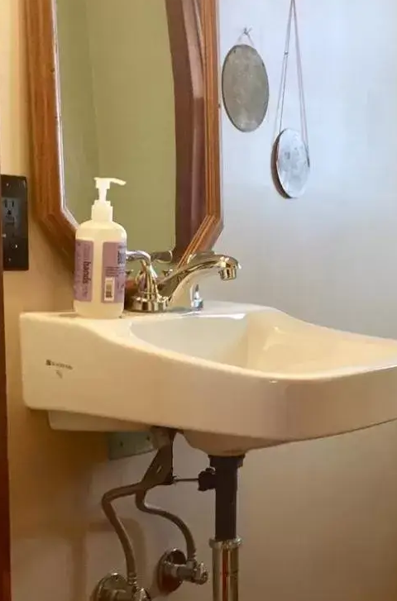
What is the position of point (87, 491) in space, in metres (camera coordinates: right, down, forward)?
(-0.17, 0.30, 1.65)

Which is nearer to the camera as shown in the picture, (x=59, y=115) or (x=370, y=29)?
(x=59, y=115)

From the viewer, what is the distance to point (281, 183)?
2036mm

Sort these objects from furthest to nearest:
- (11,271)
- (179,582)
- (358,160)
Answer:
(358,160) > (179,582) > (11,271)

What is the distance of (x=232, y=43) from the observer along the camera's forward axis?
189cm

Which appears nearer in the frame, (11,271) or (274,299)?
(11,271)

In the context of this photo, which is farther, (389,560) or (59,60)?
(389,560)

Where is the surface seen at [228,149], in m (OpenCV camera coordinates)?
(0.05, -0.27, 1.90)

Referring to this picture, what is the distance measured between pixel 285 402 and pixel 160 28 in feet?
2.39

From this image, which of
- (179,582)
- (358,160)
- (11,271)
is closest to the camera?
(11,271)

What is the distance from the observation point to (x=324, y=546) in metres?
2.26

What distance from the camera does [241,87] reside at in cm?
191

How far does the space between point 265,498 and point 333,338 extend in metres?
0.48

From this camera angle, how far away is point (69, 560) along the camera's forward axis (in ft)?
5.30

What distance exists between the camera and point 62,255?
1573mm

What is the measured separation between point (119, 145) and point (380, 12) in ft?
3.08

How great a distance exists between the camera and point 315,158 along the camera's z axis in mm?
2149

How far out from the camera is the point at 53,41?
151 cm

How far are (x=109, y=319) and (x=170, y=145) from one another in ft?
1.22

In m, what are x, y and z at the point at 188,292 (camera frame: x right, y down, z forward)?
(-0.01, -0.01, 1.68)

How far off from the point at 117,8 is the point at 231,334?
0.53 m

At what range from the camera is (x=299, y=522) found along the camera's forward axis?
7.11 feet

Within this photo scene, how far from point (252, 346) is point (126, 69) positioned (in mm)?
480
